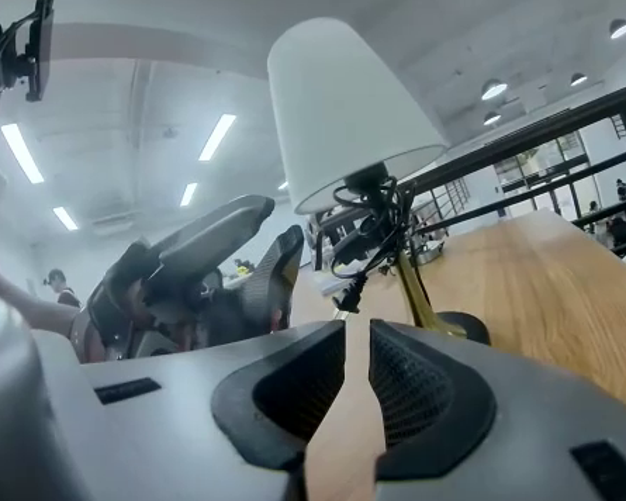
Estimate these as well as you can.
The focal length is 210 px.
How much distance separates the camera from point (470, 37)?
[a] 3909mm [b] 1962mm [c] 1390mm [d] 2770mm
b

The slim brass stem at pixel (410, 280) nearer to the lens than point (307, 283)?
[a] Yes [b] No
a

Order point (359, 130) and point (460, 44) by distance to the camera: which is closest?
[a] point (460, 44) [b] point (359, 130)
b

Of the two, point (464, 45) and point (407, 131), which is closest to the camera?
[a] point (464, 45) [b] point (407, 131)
b

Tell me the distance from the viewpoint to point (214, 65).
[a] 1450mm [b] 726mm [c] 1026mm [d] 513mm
c

